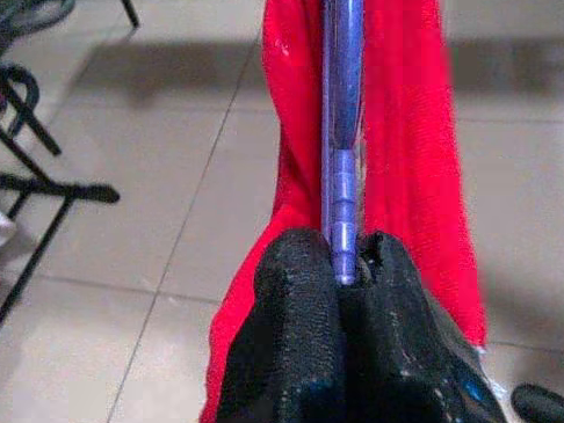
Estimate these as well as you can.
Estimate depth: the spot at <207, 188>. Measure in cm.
111.2cm, roughly.
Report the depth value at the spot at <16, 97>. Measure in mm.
1115mm or so.
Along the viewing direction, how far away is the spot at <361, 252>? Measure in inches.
About 3.4in from the camera.
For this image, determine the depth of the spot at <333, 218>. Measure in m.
Depth: 0.088m.
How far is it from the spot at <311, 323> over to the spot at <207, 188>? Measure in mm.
Looks like 1066mm.
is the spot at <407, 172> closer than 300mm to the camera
yep
